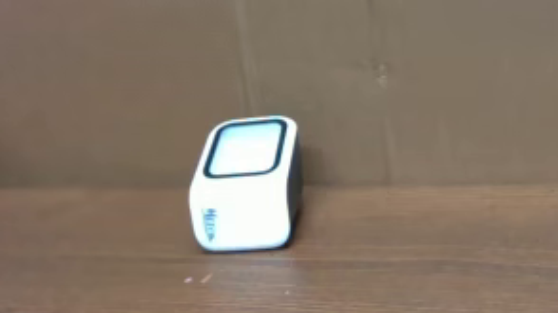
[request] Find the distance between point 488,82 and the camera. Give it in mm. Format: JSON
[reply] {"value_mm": 571}
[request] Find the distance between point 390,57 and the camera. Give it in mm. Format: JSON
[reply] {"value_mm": 601}
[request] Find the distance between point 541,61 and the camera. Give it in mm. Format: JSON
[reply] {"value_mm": 546}
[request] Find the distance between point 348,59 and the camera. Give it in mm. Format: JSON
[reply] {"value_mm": 618}
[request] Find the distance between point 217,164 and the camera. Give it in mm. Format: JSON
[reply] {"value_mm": 575}
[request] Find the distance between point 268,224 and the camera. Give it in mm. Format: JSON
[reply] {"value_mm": 543}
